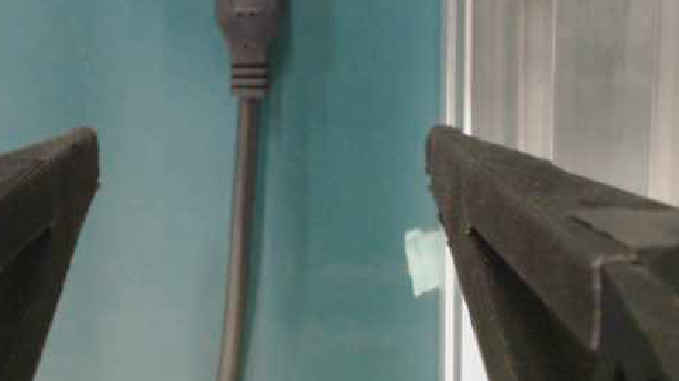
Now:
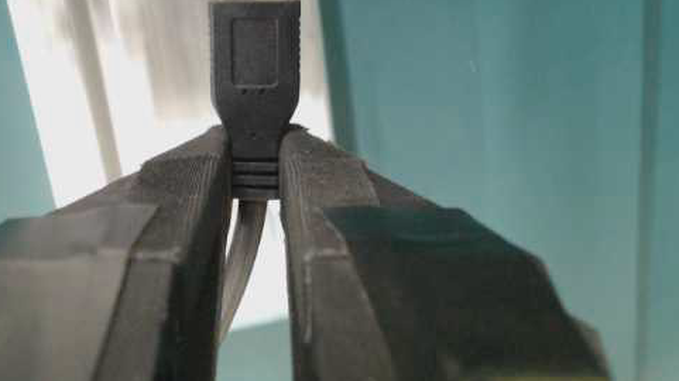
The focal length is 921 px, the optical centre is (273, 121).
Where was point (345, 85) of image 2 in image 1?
out of view
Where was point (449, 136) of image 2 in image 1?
out of view
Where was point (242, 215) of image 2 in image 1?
moved
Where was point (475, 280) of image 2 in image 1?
on the gripper
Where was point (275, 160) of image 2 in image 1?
moved
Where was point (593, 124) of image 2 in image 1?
out of view
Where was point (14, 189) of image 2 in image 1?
out of view
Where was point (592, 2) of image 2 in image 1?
out of view
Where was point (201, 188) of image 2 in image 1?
on the gripper
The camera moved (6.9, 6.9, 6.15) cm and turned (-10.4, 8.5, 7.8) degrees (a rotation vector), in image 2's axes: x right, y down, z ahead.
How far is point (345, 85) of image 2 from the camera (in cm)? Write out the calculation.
Same point in image 1: out of view, so can't triangulate
Depth by eye: about 21.7 cm
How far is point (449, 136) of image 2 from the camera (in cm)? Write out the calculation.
Same point in image 1: out of view, so can't triangulate
Depth by eye: about 22.7 cm
